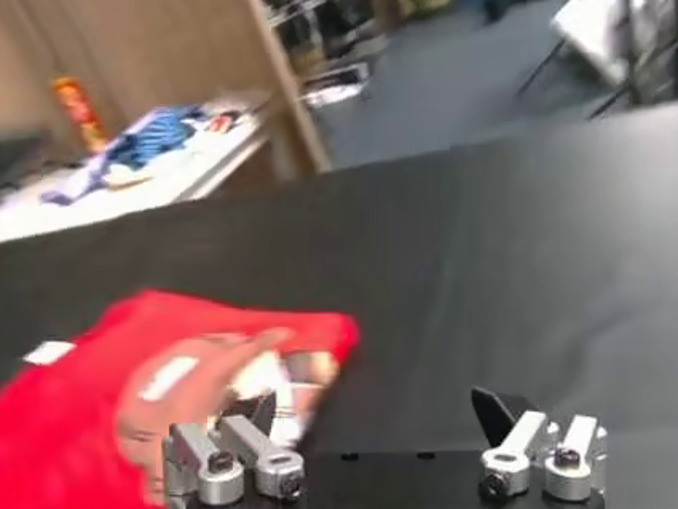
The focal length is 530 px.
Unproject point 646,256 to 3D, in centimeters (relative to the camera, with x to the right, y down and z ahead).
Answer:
(25.3, 0.1, 42.3)

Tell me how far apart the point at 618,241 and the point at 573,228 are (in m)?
0.04

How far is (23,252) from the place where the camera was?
73.5 centimetres

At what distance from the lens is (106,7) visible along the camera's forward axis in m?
1.44

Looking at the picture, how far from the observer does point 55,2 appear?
143.7 cm

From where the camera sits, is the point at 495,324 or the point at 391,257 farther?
the point at 391,257

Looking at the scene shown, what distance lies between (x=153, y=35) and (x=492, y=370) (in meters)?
1.44

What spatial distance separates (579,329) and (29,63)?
5.450ft

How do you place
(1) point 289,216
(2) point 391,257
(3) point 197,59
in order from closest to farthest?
(2) point 391,257, (1) point 289,216, (3) point 197,59

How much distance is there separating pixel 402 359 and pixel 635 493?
164 mm

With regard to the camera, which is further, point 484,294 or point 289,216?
point 289,216

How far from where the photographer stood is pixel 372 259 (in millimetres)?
511

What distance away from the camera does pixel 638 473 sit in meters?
0.25

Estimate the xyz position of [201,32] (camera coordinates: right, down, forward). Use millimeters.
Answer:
(-371, -599, 1458)

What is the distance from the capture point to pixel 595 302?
38.3cm

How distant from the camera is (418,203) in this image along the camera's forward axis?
0.61 metres

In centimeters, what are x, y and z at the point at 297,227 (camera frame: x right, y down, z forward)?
(-4.8, -3.1, 61.7)

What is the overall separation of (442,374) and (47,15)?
5.160ft

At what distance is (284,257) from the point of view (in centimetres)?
55.4

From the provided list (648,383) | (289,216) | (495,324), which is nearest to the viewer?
(648,383)

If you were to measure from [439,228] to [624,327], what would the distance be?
0.728ft

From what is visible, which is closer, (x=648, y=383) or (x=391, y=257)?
(x=648, y=383)

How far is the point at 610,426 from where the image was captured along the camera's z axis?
28.1cm
